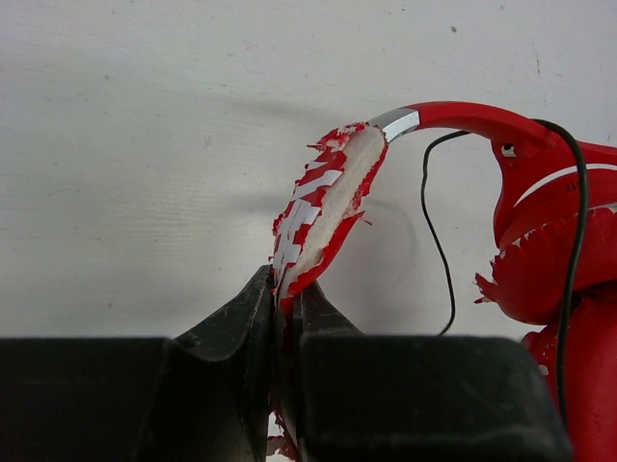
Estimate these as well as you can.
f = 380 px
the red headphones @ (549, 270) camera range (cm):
14.5
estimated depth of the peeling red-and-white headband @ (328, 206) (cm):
11.3
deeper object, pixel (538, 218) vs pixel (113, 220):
pixel (113, 220)
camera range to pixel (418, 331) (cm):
30.4
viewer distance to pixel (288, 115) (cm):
27.3
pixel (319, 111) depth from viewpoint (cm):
28.3
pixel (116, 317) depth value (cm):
22.3
